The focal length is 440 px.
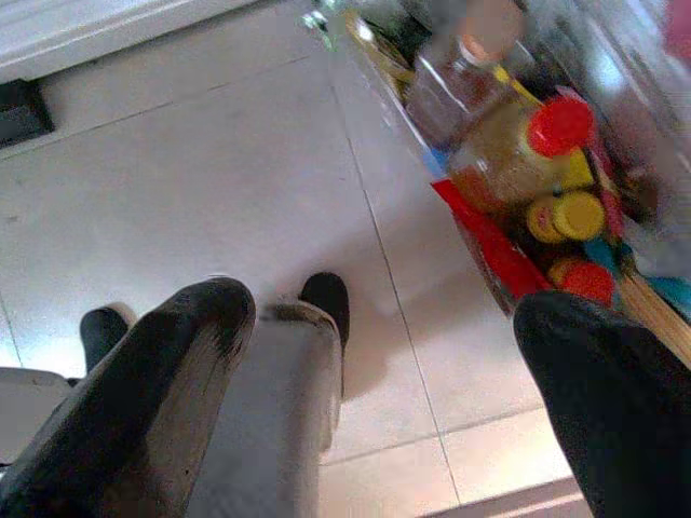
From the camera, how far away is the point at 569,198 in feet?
0.893

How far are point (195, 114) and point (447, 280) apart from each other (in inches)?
17.01

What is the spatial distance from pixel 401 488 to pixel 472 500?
106 millimetres

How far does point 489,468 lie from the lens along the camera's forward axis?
63.5cm

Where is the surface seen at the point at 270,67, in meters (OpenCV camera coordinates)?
(-0.107, -0.265, 0.620)

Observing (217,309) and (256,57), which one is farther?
(256,57)

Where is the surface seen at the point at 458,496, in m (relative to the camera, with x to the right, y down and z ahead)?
(0.167, 0.360, 0.644)

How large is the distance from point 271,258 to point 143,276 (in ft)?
0.643

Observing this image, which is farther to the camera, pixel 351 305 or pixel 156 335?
pixel 351 305

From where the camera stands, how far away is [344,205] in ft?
2.068

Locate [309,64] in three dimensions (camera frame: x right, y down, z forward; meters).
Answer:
(-0.051, -0.267, 0.616)

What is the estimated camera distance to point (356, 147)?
0.619 m

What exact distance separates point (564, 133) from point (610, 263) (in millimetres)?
114

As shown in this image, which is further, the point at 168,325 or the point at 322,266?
the point at 322,266

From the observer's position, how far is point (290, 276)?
0.649 m

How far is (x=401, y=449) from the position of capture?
0.645 m

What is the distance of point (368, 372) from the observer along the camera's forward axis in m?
0.647

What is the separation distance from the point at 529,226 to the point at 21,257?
721 millimetres

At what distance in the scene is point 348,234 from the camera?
633 mm

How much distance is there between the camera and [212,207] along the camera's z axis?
0.639 m

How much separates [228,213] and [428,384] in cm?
38.5
